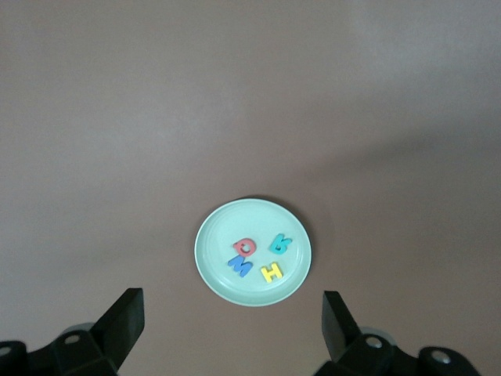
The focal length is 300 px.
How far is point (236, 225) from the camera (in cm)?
53.0
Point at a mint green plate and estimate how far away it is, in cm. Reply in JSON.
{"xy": [256, 219], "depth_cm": 52.6}
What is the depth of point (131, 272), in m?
0.57
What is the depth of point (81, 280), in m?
0.58
